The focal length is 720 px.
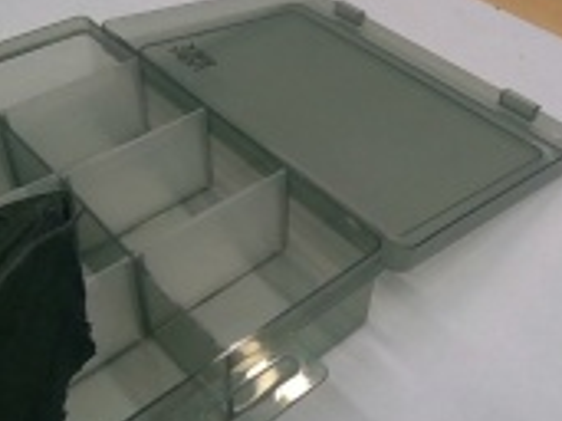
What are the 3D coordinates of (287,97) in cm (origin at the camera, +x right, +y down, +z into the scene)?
(0.4, -5.6, 34.9)

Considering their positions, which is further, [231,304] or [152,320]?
[231,304]

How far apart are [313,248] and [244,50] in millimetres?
149

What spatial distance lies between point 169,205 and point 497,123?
16.1 cm

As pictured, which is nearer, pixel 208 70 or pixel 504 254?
pixel 504 254

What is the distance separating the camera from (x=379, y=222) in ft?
0.958

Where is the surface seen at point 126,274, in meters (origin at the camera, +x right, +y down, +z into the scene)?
(-0.048, 0.020, 0.230)

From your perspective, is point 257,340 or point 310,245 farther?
point 310,245

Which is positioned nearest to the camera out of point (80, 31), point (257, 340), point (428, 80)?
point (257, 340)

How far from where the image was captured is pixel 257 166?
10.80 inches

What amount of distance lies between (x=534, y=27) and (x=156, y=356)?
0.966 feet

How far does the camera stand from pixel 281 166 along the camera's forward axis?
26.2 centimetres

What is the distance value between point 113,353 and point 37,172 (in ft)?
0.249

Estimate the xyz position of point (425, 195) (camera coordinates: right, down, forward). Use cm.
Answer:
(6.2, -0.6, 30.4)

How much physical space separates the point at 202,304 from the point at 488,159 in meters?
0.148

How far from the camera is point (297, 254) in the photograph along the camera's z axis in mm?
278

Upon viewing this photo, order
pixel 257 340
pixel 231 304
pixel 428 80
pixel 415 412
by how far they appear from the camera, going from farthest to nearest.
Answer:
pixel 428 80 → pixel 231 304 → pixel 415 412 → pixel 257 340

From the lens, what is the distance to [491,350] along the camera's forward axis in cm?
25.1

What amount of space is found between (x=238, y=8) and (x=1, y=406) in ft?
1.152

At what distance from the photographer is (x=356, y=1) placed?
430 mm

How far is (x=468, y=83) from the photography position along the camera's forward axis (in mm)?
366

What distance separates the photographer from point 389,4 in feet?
1.400

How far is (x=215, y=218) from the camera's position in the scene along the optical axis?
0.246 m
